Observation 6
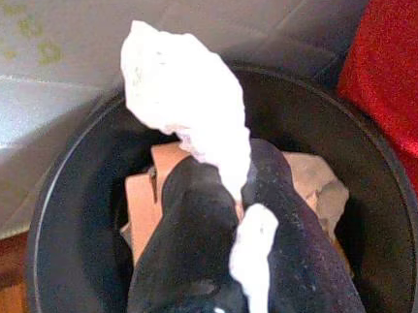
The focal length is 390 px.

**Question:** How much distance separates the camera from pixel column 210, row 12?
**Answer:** 0.306 metres

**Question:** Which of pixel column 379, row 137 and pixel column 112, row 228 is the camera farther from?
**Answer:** Pixel column 112, row 228

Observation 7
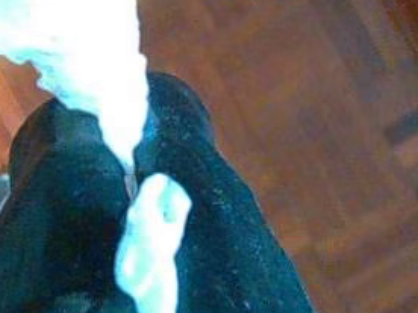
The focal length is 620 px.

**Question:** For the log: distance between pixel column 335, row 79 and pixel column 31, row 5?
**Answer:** 0.651 metres

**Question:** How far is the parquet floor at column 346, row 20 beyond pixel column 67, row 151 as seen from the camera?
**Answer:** 0.617 metres

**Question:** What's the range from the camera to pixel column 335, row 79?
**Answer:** 0.689 metres

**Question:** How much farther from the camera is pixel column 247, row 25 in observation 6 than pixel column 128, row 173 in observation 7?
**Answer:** 0.268 metres

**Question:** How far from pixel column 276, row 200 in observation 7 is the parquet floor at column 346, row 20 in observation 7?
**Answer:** 0.209 metres

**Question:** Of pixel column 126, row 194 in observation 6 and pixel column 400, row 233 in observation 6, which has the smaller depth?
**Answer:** Pixel column 400, row 233 in observation 6

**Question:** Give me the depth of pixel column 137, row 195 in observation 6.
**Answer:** 0.389 metres

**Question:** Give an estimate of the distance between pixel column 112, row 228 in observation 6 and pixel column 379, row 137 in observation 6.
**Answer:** 0.272 metres

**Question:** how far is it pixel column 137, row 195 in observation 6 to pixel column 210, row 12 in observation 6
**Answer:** 0.188 metres

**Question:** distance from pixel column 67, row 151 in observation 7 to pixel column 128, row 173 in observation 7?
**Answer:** 0.007 metres

